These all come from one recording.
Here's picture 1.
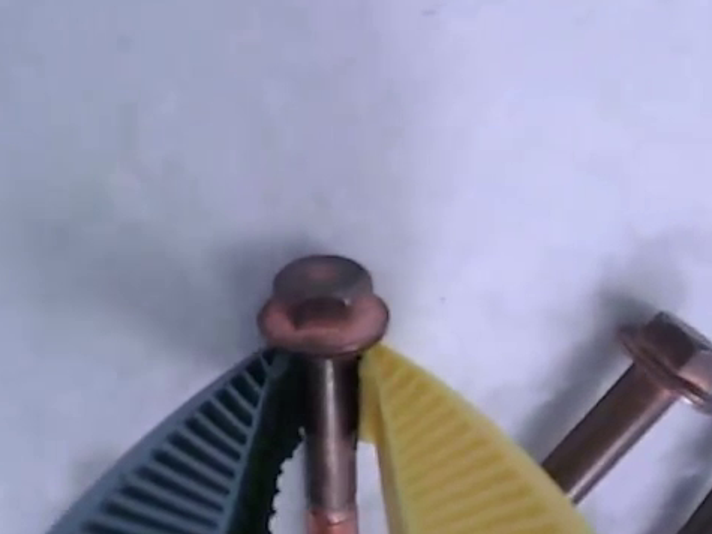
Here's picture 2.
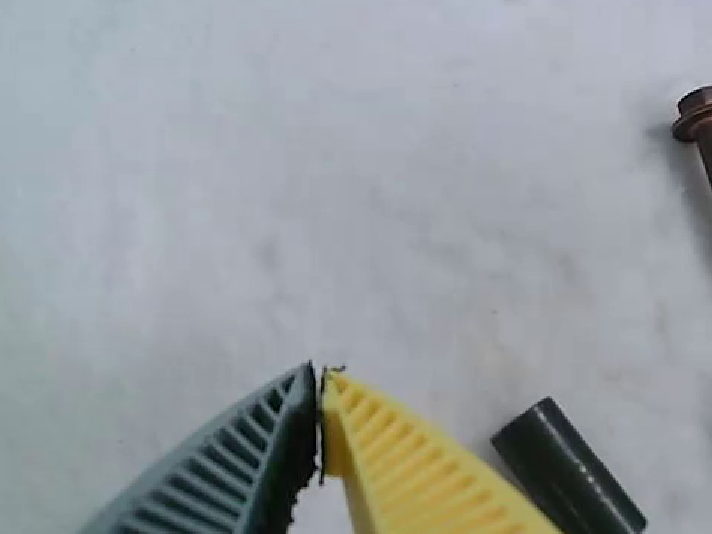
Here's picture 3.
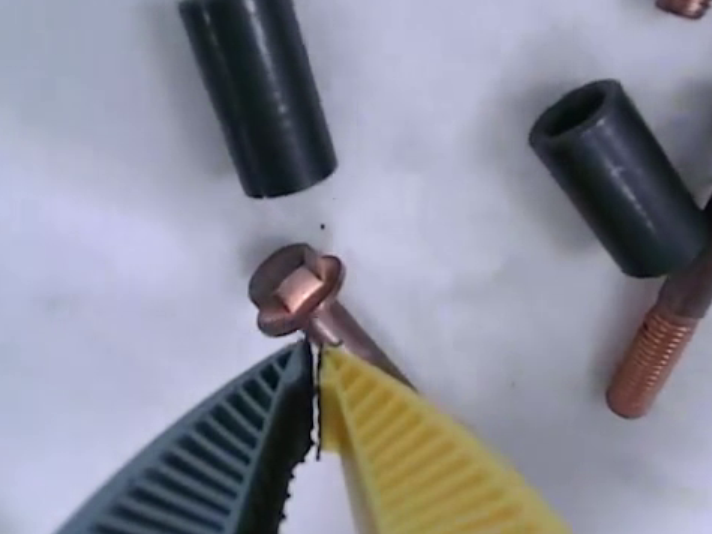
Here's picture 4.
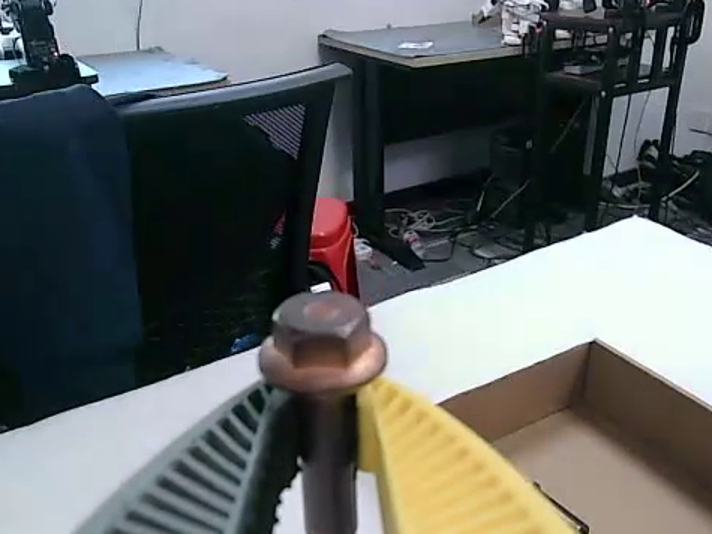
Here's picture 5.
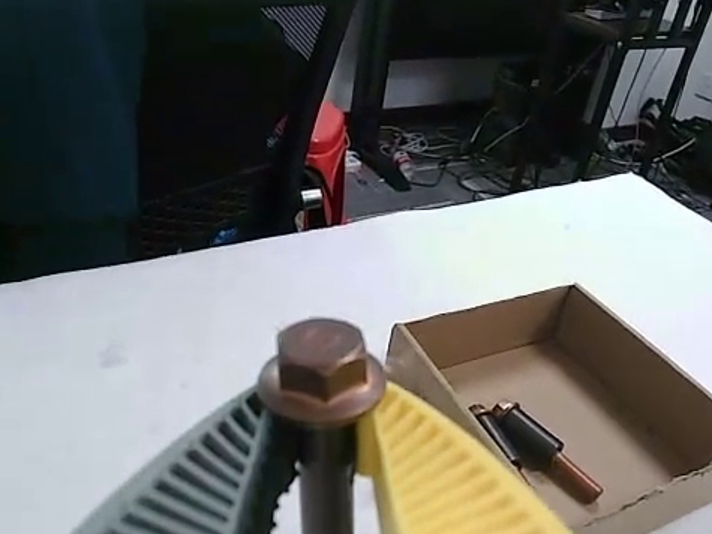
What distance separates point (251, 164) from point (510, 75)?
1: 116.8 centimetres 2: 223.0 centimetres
2: 223.0 centimetres
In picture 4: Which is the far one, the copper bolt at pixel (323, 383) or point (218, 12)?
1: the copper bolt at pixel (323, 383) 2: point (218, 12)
2: point (218, 12)
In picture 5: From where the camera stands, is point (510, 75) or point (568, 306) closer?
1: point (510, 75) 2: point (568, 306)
2: point (568, 306)
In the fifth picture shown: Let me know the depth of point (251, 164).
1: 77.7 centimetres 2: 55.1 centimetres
1: 77.7 centimetres
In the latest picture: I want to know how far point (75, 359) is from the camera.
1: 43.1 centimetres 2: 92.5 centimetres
1: 43.1 centimetres
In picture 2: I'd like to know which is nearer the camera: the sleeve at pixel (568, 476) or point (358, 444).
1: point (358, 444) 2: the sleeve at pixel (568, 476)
1: point (358, 444)
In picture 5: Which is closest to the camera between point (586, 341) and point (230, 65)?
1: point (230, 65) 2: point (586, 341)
2: point (586, 341)
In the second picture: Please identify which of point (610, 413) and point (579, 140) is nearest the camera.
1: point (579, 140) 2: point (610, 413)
2: point (610, 413)
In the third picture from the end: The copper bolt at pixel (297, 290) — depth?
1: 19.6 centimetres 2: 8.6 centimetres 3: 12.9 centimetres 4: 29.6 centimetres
3: 12.9 centimetres
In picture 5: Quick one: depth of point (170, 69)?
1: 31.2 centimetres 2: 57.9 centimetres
2: 57.9 centimetres
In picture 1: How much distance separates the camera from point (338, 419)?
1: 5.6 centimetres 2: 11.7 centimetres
2: 11.7 centimetres
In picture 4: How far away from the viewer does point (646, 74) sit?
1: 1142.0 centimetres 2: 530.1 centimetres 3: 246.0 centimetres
3: 246.0 centimetres
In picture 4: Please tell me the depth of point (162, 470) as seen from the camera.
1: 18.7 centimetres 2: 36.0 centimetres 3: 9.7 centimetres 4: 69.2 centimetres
3: 9.7 centimetres
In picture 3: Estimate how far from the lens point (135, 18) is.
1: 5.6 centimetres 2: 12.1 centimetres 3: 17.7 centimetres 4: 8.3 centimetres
2: 12.1 centimetres
